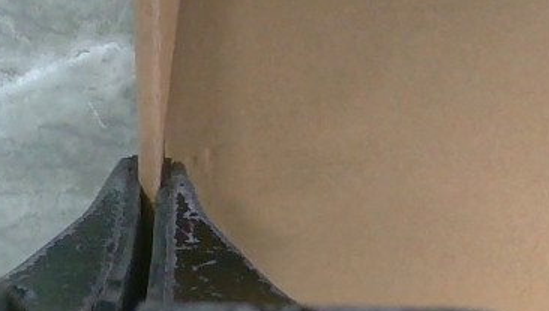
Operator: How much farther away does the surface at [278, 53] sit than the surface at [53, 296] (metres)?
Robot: 0.116
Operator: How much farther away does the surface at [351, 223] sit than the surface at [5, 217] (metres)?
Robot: 0.029
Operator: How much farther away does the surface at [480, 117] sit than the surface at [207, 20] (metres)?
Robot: 0.030
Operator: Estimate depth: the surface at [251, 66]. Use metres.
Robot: 0.187
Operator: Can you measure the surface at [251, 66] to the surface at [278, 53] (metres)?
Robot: 0.009
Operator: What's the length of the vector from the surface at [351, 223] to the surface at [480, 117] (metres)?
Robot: 0.052
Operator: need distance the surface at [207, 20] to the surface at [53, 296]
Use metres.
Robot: 0.122
